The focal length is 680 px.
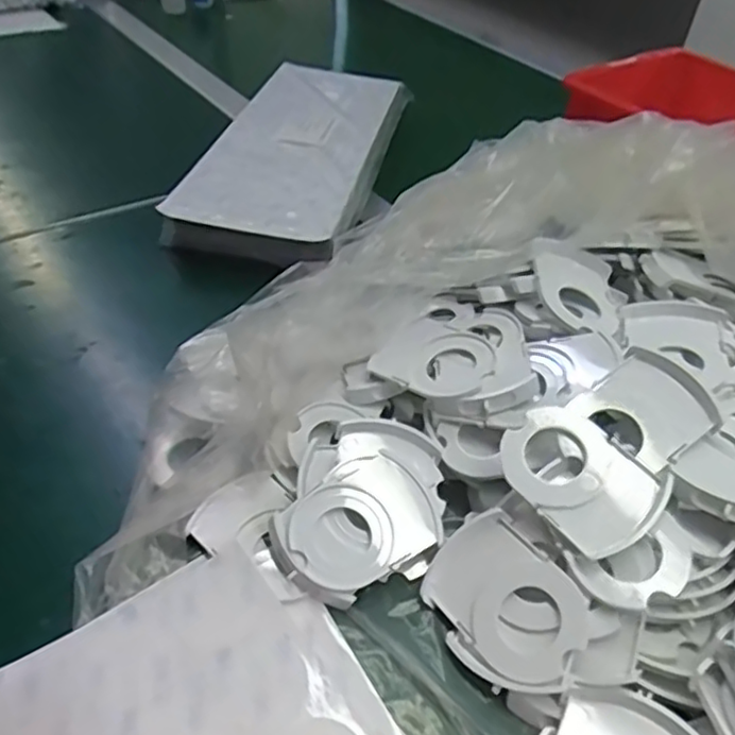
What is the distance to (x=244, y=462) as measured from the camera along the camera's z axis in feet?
1.25

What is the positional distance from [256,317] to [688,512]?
0.784ft

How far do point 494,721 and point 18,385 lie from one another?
344mm

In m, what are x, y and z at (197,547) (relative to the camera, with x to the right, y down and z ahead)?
(-0.089, 0.094, 0.354)

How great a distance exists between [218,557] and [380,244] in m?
0.22

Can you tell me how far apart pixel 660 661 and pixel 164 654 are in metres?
0.23

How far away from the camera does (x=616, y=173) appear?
46.1cm

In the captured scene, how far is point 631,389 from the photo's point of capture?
1.176ft

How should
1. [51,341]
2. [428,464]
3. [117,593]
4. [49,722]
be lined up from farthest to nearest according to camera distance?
[51,341] > [428,464] > [117,593] > [49,722]

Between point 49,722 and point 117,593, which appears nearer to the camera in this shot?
point 49,722

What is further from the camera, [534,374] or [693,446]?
[534,374]

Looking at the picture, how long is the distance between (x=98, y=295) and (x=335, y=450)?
0.24 m

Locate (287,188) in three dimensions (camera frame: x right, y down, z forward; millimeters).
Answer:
(-66, -147, 558)

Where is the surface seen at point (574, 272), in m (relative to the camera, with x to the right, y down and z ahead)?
(0.133, -0.061, 0.436)

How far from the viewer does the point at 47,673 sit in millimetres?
302

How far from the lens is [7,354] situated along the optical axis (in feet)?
1.50

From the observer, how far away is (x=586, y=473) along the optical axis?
0.33 meters

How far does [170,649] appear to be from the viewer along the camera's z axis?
31.1 centimetres

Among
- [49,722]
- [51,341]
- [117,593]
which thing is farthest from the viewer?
[51,341]

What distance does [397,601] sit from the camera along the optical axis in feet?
1.13

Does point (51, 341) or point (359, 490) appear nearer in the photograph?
point (359, 490)

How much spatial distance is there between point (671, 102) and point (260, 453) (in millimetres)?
630

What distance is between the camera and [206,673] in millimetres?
305
